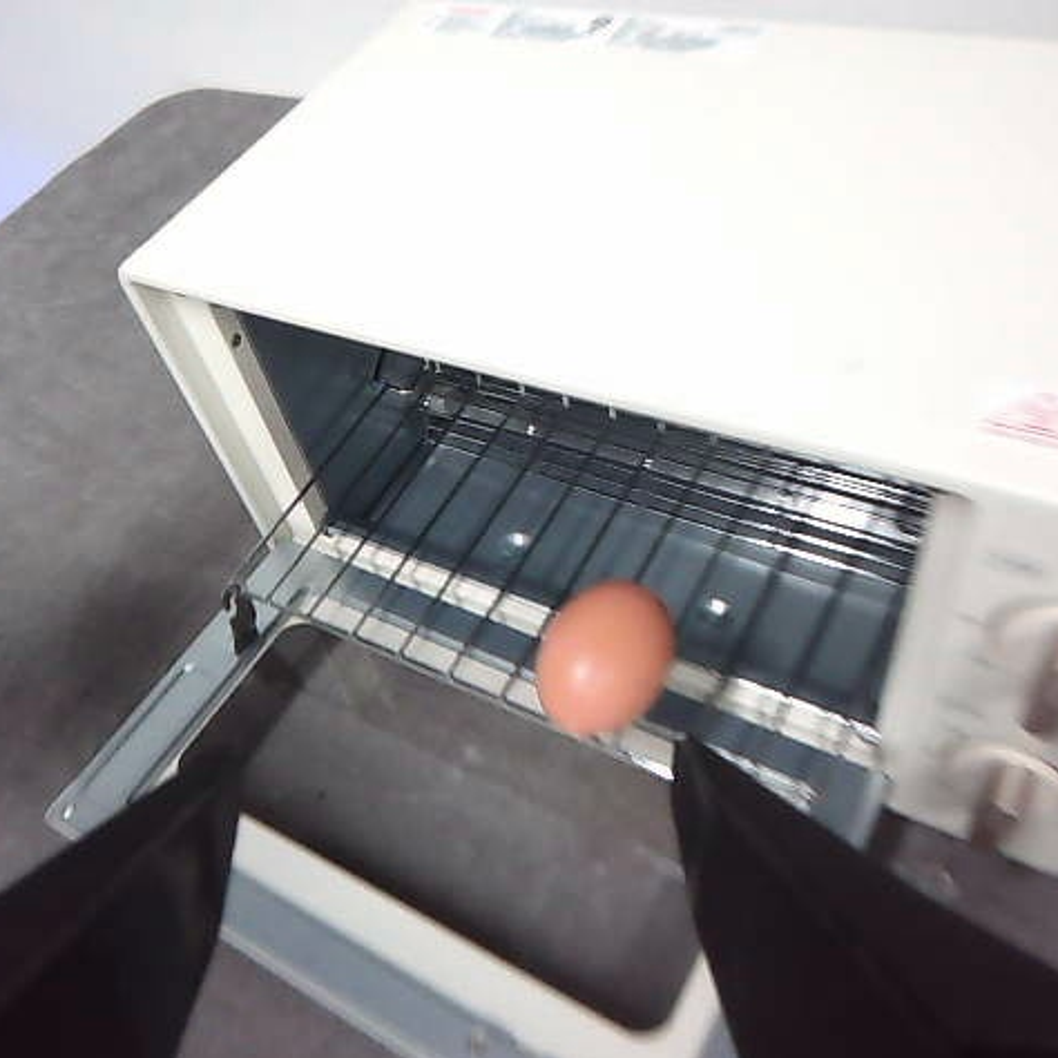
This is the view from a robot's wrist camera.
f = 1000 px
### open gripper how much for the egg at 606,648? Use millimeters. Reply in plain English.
Edge to edge, the egg at 606,648 spans 43 millimeters.

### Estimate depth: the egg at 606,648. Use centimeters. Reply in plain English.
In camera coordinates, the egg at 606,648 has a depth of 34.0 centimeters.

